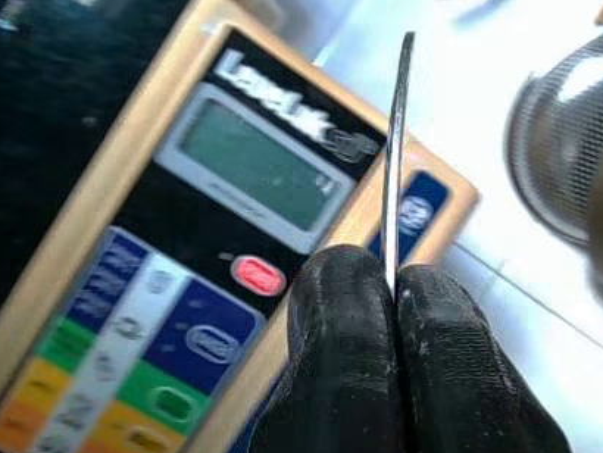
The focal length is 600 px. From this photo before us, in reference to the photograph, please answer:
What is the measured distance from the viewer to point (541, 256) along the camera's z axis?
16.87 inches

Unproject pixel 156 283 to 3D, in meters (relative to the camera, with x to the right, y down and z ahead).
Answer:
(-0.056, 0.022, 0.233)

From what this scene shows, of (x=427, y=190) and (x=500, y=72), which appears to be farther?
(x=500, y=72)

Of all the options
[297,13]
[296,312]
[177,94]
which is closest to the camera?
[296,312]

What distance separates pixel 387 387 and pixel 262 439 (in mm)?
14

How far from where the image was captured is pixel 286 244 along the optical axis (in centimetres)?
23.5

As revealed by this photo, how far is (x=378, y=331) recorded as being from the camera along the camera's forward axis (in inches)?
2.82

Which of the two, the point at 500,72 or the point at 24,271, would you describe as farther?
the point at 500,72

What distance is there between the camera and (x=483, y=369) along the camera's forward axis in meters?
0.064

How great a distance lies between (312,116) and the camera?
0.229 meters

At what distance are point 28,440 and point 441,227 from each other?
18.8 cm

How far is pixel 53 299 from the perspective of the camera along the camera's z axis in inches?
9.12

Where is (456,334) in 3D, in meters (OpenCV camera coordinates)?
(0.019, 0.013, 0.070)

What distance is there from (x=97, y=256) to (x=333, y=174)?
9.6 cm

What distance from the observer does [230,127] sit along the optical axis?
228mm

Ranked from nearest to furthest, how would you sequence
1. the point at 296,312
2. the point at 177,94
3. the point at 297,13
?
the point at 296,312, the point at 177,94, the point at 297,13

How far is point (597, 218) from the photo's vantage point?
1.140ft

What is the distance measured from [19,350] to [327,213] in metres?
0.131

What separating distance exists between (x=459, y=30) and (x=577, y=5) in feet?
0.292

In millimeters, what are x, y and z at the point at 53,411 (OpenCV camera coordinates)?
(-98, 74, 237)

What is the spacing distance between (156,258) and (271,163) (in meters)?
0.058

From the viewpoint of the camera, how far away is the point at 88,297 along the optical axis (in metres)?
0.232
